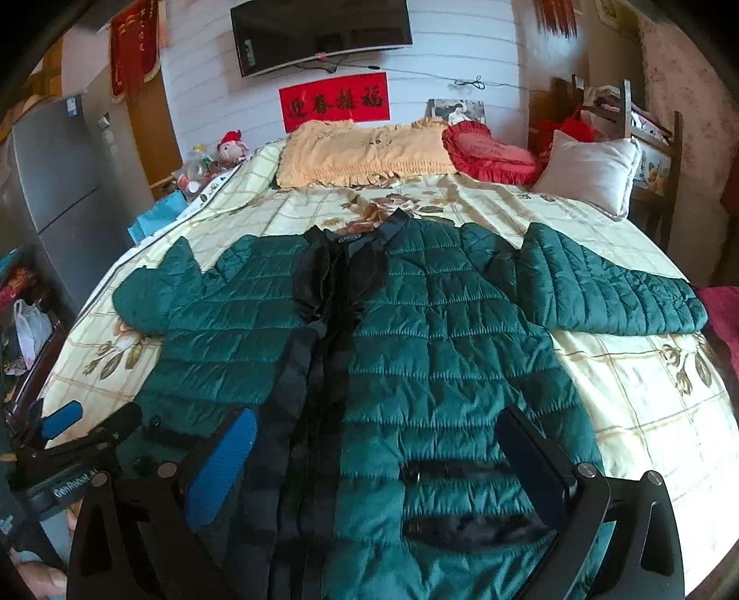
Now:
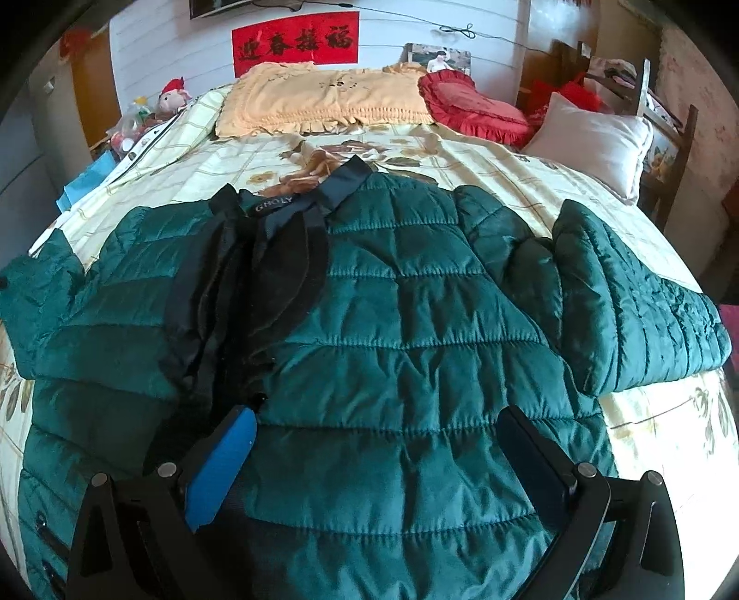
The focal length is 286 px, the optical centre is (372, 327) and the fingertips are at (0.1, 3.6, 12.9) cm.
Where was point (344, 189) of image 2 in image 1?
[393, 229]
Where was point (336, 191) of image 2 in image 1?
[388, 230]
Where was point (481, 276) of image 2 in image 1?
[471, 270]
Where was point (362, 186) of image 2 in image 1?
[404, 227]
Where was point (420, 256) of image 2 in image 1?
[437, 263]
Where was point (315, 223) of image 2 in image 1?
[378, 248]
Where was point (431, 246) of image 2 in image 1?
[444, 258]
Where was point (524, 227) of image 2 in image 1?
[505, 244]
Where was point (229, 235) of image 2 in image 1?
[327, 253]
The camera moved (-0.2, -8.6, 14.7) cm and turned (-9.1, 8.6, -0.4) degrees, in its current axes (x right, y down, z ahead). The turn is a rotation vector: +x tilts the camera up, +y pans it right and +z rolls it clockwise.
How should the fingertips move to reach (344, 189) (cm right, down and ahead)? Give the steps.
Same point in image 1: (393, 229)
Lens distortion: too large to triangulate
Depth ~ 23.0 cm
Right of the camera ~ -2.4 cm
Down from the camera ~ -12.1 cm
From the fingertips = (right, down, depth) - fingertips = (-2.4, -12.1, 23.0) - (0.1, 3.6, 12.9) = (-2.5, -15.7, 10.1) cm
Would closing now pinch that exact spot? no
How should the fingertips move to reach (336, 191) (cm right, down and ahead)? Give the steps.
Same point in image 1: (388, 230)
Lens distortion: too large to triangulate
Depth ~ 22.6 cm
Right of the camera ~ -3.1 cm
Down from the camera ~ -11.8 cm
From the fingertips = (right, down, depth) - fingertips = (-3.1, -11.8, 22.6) - (0.1, 3.6, 12.9) = (-3.2, -15.4, 9.7) cm
Would closing now pinch that exact spot? no
